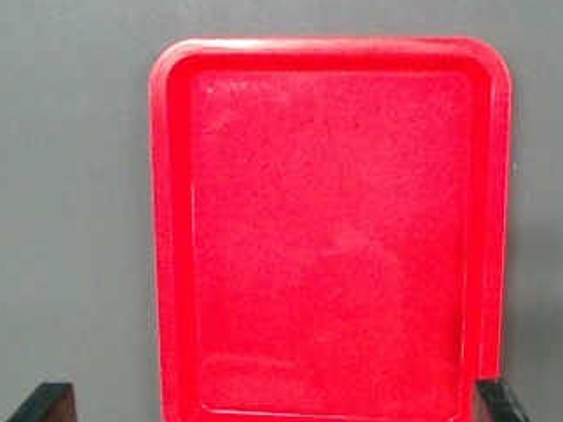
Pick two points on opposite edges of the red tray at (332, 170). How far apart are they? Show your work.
Physical span: about 26.4 cm
Opposite edges: (157, 251), (502, 251)
Apparent span = 502 - 157 = 345 px
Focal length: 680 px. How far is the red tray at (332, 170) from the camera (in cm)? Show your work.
Distance from the camera = focal length * physical span / apparent span = 680 * 26.4 / 345 = 52.0 cm
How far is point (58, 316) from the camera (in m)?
0.564
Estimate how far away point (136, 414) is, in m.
0.570
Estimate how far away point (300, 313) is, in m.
0.543
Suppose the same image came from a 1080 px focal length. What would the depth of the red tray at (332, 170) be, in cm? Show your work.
Distance from the camera = focal length * physical span / apparent span = 1080 * 26.4 / 345 = 82.6 cm
